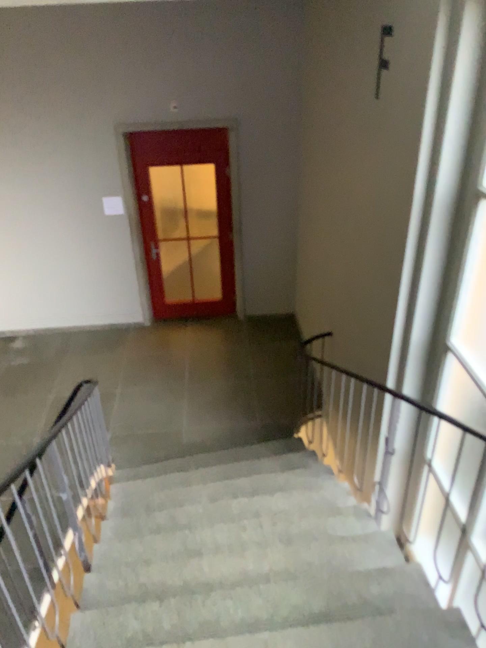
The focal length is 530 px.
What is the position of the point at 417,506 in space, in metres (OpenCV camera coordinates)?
(1.11, 1.19, 3.33)

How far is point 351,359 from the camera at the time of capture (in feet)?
13.6

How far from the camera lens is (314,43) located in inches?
192

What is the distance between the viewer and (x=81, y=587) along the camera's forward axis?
2.58 m

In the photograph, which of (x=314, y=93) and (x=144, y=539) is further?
(x=314, y=93)

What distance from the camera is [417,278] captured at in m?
2.99

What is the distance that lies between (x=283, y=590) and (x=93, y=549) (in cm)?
116

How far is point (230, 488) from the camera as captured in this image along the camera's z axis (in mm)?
3652

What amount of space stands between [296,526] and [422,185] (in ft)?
6.52

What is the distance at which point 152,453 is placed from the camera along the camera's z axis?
4559mm

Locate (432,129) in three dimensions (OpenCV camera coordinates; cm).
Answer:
(93, -92, 258)

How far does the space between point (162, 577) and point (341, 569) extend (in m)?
0.88

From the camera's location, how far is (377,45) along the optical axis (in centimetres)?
318

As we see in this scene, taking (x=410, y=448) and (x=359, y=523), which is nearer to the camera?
(x=359, y=523)

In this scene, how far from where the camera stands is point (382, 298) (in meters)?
3.46

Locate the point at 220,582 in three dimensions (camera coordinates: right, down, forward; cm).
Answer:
(-10, 126, 251)

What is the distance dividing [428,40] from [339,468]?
2.84m

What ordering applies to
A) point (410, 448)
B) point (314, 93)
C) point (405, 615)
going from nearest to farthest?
point (405, 615) < point (410, 448) < point (314, 93)

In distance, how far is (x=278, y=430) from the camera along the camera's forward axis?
192 inches

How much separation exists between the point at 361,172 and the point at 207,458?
8.31 ft

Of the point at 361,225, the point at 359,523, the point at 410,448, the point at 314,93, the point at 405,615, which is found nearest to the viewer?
the point at 405,615

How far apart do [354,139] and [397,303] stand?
4.53ft

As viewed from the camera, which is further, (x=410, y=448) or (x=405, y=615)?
(x=410, y=448)
